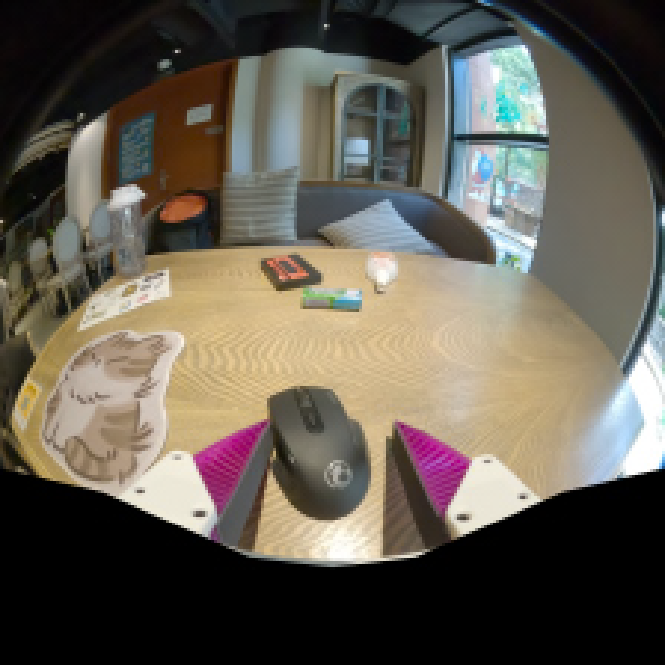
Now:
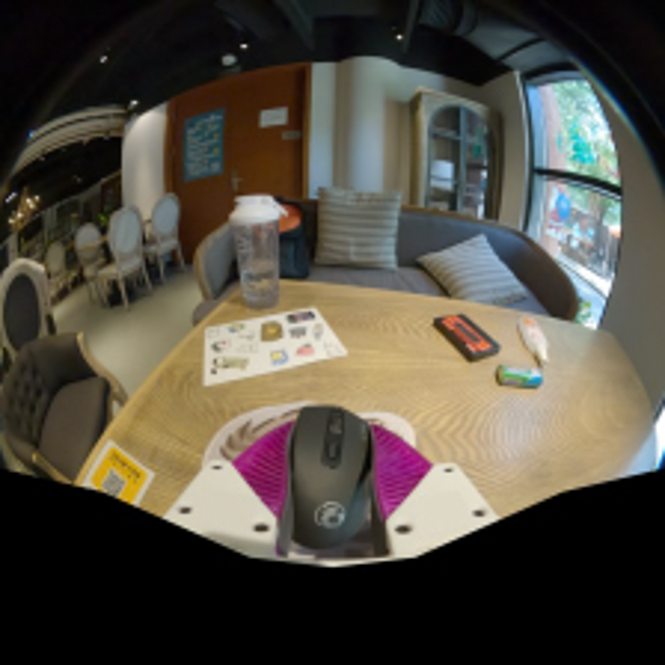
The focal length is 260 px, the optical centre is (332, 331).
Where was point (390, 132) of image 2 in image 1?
[308, 116]
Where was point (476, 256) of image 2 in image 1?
[376, 220]
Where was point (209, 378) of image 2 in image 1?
[80, 327]
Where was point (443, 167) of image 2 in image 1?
[359, 144]
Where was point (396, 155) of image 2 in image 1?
[314, 138]
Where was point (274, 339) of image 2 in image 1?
[128, 295]
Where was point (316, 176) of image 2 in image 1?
[236, 166]
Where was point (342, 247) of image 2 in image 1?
[242, 227]
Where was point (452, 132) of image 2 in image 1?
[371, 110]
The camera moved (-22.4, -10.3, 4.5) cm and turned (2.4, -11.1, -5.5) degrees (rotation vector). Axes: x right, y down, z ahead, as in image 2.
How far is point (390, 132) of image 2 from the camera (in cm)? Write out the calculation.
Same point in image 1: (308, 116)
Lens distortion: too large to triangulate
Depth by eye: about 193.9 cm
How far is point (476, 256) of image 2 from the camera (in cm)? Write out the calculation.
Same point in image 1: (376, 220)
Lens distortion: too large to triangulate
Depth by eye: about 115.1 cm
